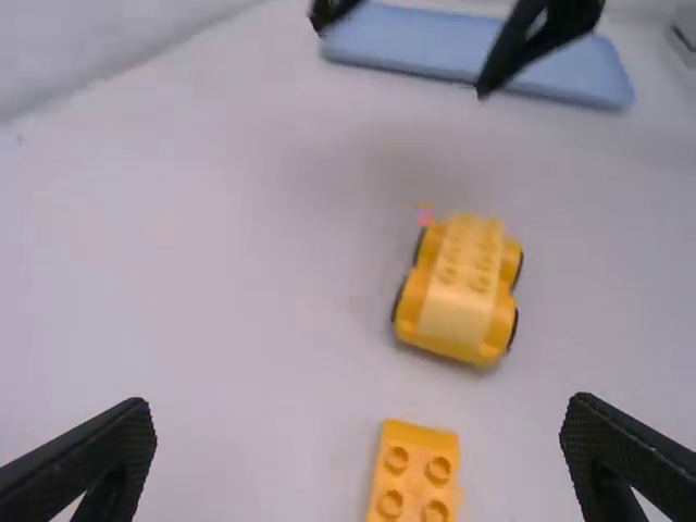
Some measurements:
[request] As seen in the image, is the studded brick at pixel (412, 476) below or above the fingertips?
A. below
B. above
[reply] A
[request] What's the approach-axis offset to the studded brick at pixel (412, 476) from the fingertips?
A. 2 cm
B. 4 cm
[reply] B
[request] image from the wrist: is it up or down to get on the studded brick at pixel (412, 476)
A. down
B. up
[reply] A
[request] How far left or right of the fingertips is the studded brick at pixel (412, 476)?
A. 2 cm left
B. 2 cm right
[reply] B
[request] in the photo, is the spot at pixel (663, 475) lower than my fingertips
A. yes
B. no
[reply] A
